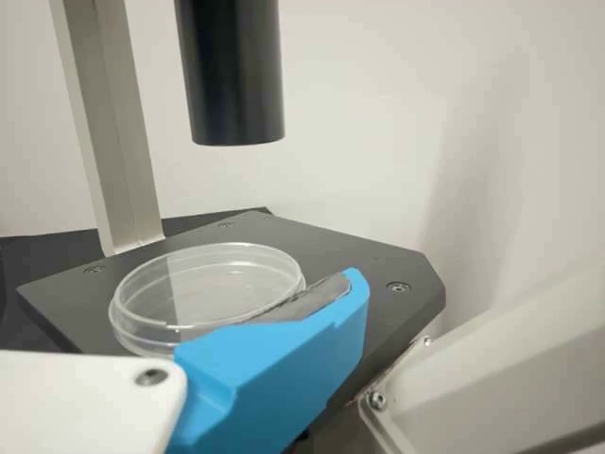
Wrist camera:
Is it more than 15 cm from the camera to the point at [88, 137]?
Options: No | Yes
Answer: Yes
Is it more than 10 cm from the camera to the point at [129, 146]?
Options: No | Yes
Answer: Yes
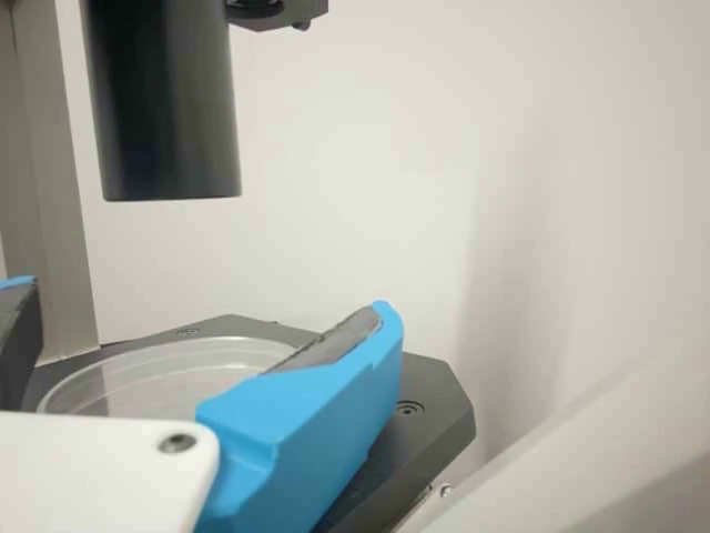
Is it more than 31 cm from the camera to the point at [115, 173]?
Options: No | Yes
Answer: No
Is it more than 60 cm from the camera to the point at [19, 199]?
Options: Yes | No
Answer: No
